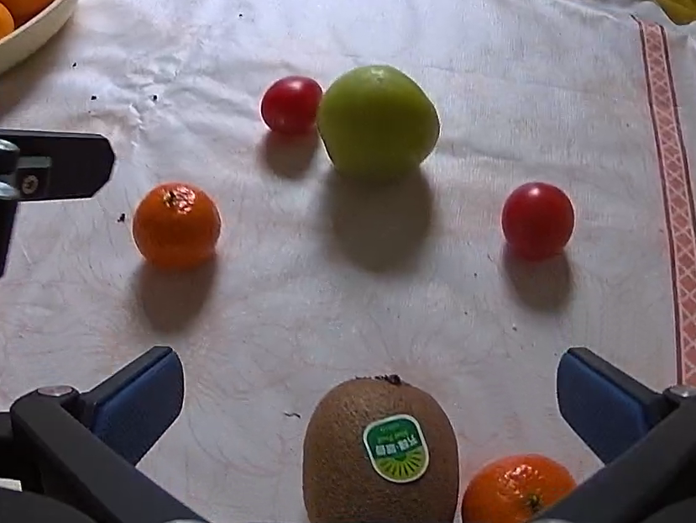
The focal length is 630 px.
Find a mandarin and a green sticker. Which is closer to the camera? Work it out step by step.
Mandarin: at (176, 225), depth ≈ 25.7 cm
Green sticker: at (382, 455), depth ≈ 17.9 cm
Comparison: 17.9 < 25.7
Answer: green sticker
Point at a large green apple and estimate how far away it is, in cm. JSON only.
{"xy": [378, 123], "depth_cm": 27.7}
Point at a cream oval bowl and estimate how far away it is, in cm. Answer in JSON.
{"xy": [63, 13], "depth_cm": 37.1}
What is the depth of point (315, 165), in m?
0.310
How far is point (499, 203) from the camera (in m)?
0.295
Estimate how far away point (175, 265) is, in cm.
26.2
